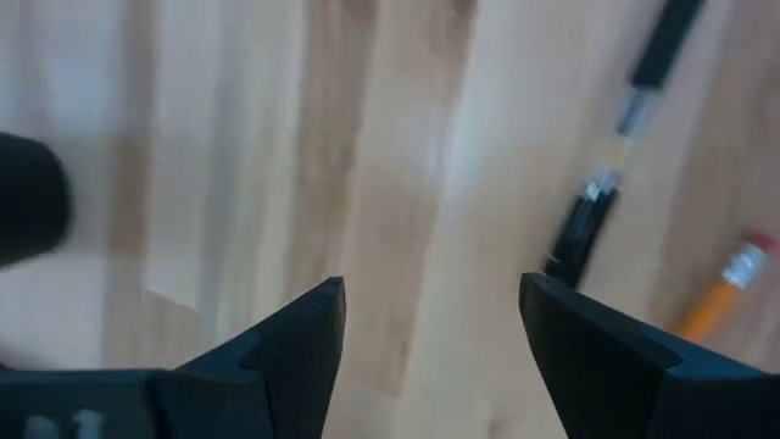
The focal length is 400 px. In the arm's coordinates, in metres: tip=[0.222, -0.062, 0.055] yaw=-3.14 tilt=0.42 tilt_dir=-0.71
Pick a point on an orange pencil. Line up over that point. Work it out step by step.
Orange pencil: at (708, 312)
Where the gripper would land: (469, 254)
Error right in the picture: about 0.091 m
Error up in the picture: about -0.018 m
Picture right, in the arm's axes = (cos(yaw), sin(yaw)) = (cos(-3.14), sin(-3.14)) = (-1.000, -0.002)
Picture up, in the arm's axes = (-sin(yaw), cos(yaw)) = (0.002, -1.000)
Move = error right * picture right + error up * picture up = 0.091 * (-1.000, -0.002) + (-0.018) * (0.002, -1.000) = (-0.091, 0.018) m
Goal = tip + move = (0.222, -0.062) + (-0.091, 0.018) = (0.131, -0.044) m
Distance to move = sqrt((-0.091)^2 + 0.018^2) = 0.093 m
Lined up to begin with (within 0.02 m)? 0.093 >= 0.02, so no
